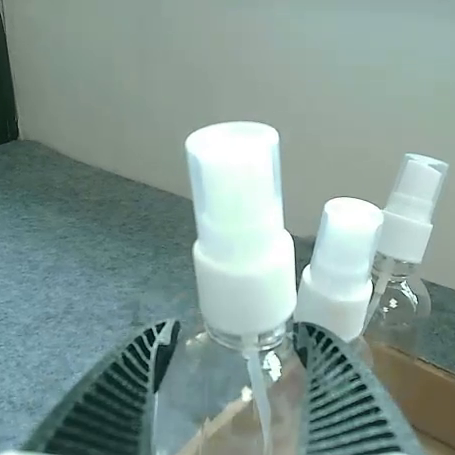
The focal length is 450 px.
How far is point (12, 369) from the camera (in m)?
0.255
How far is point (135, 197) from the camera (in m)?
0.486
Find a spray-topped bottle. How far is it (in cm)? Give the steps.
Location: (400, 302)
Edge pixels: (394, 345), (418, 155)
Size in the image = √((418 − 394)² + (345 − 155)²) = 192 px
Real size ≈ 8.0 cm
Depth = focal length × real size ÷ size in the image = 450 × 8.0 ÷ 192 = 18.8 cm
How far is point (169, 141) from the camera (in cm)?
48.7
